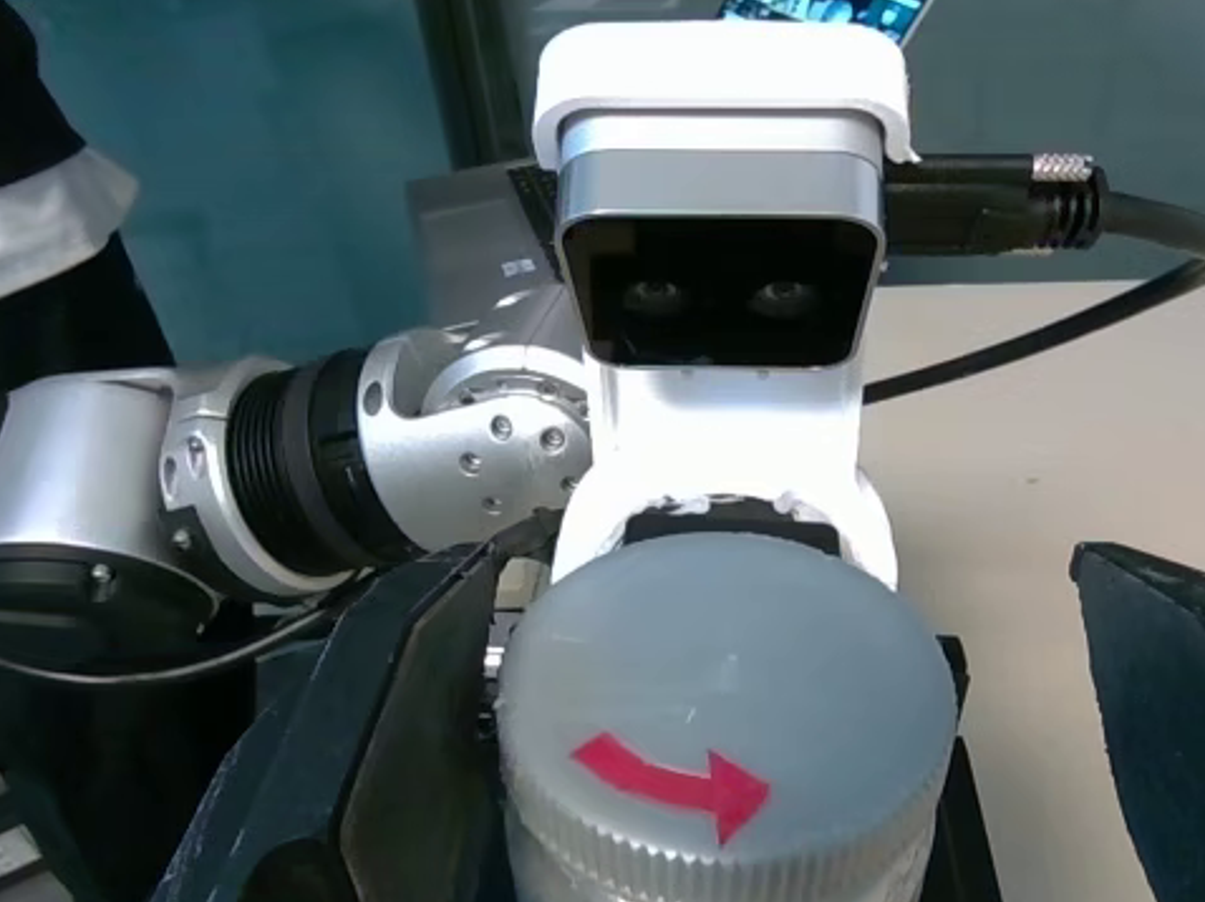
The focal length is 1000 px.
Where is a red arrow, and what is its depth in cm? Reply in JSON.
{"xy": [674, 782], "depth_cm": 9.9}
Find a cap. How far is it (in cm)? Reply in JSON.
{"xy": [727, 706], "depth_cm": 10.6}
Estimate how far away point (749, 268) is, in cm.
12.9
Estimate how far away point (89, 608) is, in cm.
25.5
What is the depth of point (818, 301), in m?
0.14
